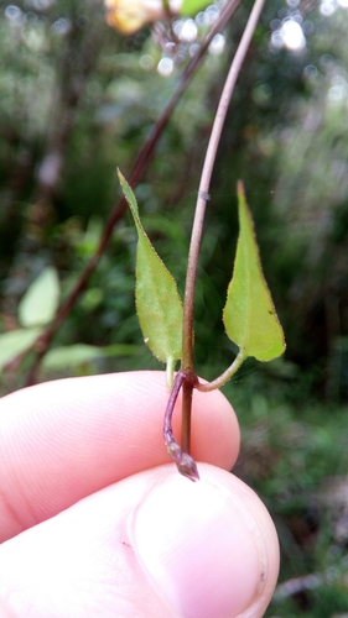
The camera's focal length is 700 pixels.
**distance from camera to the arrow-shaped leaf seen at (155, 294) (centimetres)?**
8.2 cm

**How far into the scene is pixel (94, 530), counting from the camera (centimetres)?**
10.8 cm

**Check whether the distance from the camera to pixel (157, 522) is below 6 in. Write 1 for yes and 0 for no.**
1

